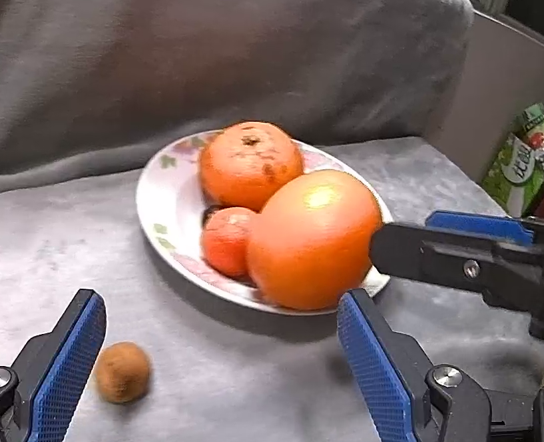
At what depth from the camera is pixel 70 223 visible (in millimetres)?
245

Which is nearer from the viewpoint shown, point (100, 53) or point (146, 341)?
point (146, 341)

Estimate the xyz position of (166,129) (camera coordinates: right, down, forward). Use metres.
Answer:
(-0.085, -0.073, 0.317)

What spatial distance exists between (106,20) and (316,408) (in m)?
0.258

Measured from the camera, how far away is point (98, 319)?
110mm

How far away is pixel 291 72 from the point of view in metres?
0.341

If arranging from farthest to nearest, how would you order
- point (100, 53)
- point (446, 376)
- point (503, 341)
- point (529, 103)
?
point (529, 103) > point (503, 341) > point (100, 53) > point (446, 376)

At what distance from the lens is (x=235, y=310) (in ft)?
0.777

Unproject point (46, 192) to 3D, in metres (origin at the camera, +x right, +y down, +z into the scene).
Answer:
(-0.159, -0.018, 0.259)

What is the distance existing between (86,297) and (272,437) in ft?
0.410

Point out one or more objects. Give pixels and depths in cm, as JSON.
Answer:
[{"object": "grey-covered backrest", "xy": [30, 25], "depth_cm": 20.1}, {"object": "large orange", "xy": [312, 241], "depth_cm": 18.5}, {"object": "floral white plate", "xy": [164, 197], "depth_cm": 26.2}]

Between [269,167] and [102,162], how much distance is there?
135mm

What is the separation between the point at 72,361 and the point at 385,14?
15.10 inches

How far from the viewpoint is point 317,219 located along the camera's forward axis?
187 millimetres

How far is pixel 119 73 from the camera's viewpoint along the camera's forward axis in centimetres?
25.2

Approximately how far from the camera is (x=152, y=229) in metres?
0.228

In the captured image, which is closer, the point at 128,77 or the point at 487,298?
the point at 487,298

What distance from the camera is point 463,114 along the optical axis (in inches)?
22.51
